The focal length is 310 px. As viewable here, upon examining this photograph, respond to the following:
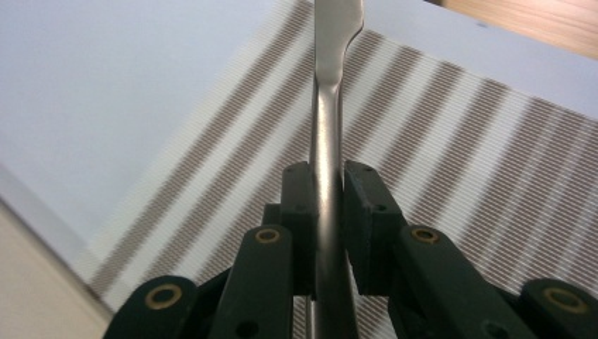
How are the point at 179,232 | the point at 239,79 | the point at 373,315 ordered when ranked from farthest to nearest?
the point at 239,79, the point at 179,232, the point at 373,315

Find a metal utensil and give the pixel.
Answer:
(329, 106)

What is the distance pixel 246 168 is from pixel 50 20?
18.2 cm

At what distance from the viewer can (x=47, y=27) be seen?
20.5 centimetres

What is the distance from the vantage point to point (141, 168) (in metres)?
0.163

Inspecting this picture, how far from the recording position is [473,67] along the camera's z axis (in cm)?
15.4

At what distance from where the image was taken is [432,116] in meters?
0.149

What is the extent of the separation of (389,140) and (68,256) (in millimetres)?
169

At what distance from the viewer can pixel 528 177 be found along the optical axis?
5.29 inches

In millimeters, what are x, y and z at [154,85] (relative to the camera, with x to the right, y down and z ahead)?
(-84, -49, 179)

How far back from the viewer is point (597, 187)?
0.129 metres

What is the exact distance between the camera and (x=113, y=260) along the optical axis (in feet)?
0.489

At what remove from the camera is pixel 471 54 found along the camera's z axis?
15.6 cm

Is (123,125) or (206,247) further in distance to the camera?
(123,125)

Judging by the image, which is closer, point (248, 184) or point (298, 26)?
point (248, 184)

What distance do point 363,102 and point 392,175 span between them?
41 mm

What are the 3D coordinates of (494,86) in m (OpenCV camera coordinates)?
(0.096, -0.040, 0.149)

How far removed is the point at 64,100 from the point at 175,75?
0.072m
